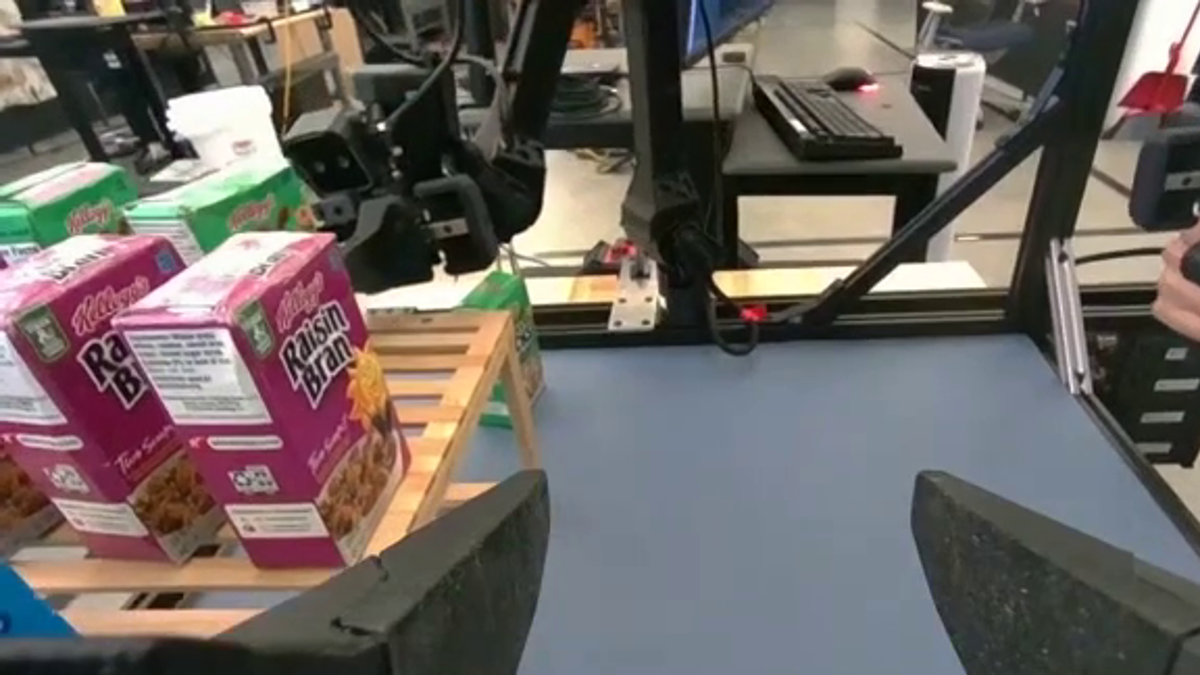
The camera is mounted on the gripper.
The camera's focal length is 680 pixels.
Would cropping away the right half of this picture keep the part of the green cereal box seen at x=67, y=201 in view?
Yes.
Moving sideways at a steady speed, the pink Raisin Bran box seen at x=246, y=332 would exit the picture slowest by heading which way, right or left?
Right.
